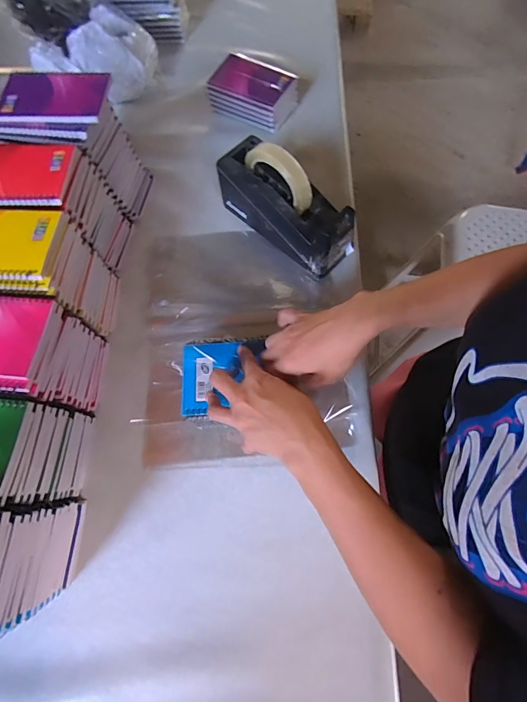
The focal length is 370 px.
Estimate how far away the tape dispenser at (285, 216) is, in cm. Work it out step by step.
Endpoints: (227, 152), (345, 257)
Actual span ≈ 22.1 cm
Span in the image = √((345 − 227)² + (257 − 152)²) = 158 px
Distance from the camera = focal length × actual span / span in the image = 370 × 22.1 / 158 = 51.8 cm
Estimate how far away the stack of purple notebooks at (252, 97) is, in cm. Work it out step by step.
Endpoints: (211, 75), (296, 108)
Actual span ≈ 15.9 cm
Span in the image = √((296 − 211)² + (108 − 75)²) = 91 px
Distance from the camera = focal length × actual span / span in the image = 370 × 15.9 / 91 = 64.6 cm
